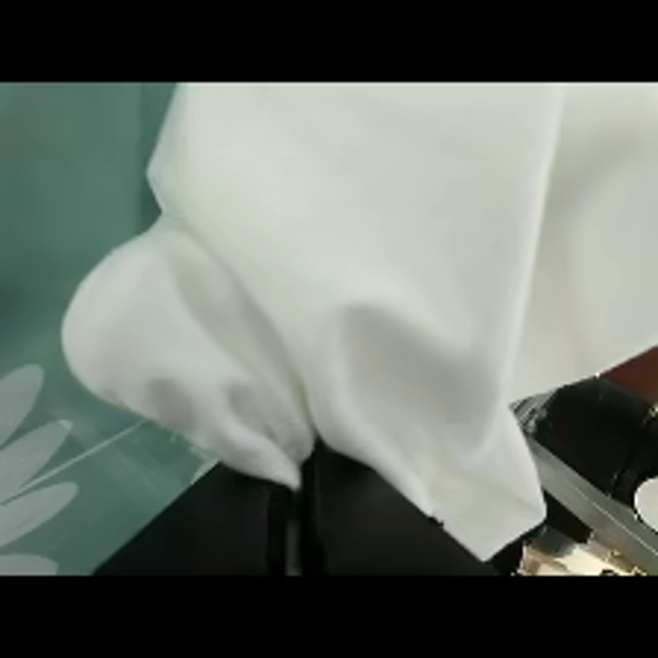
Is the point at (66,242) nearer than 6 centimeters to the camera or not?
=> No
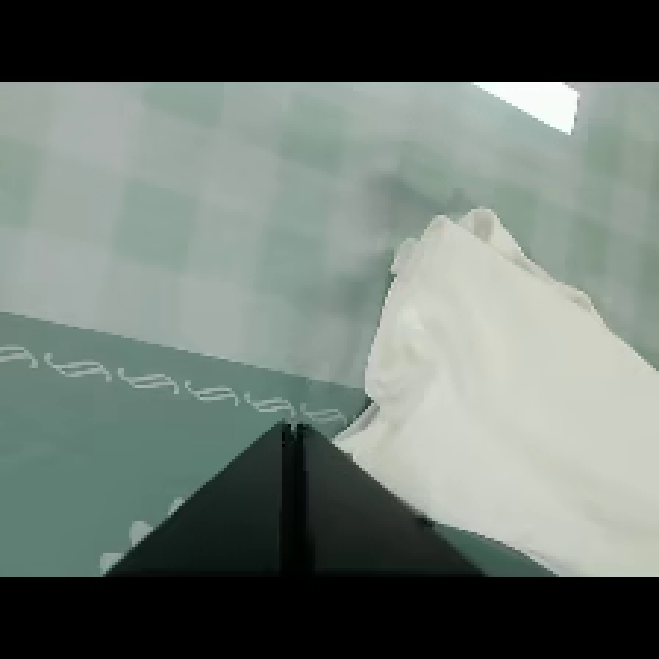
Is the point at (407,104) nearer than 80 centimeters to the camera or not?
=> Yes
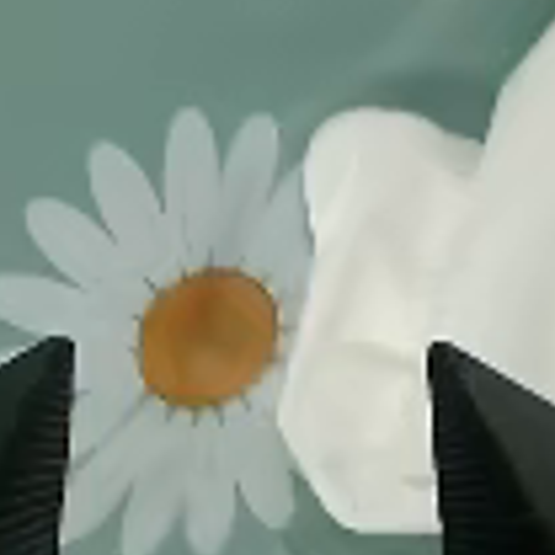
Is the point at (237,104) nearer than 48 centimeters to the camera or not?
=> Yes
